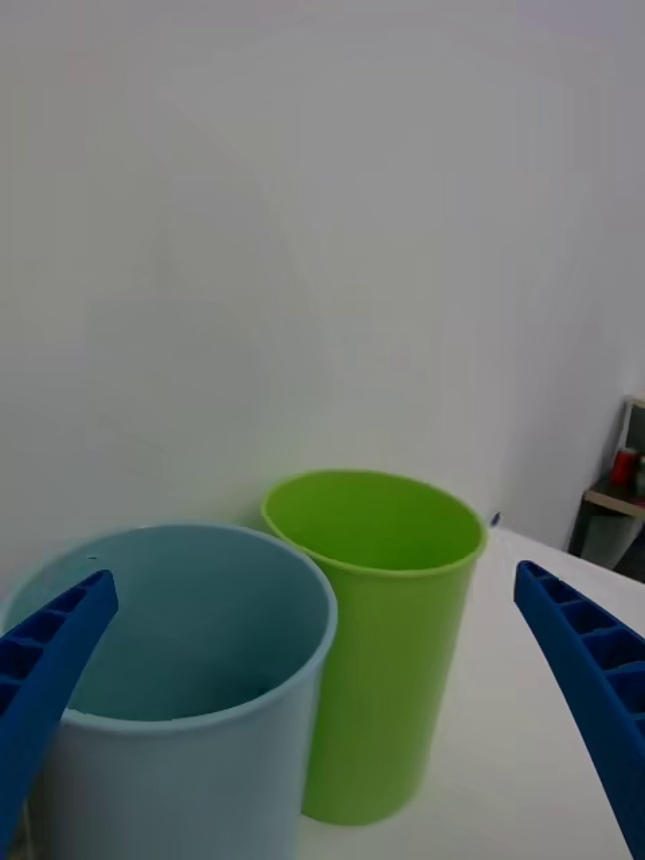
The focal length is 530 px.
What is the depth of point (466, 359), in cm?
65.8
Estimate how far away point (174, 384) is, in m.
0.346
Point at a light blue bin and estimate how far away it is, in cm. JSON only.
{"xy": [176, 685], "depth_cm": 35.8}
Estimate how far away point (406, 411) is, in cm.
58.2
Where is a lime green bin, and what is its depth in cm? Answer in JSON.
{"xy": [382, 633], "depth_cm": 33.2}
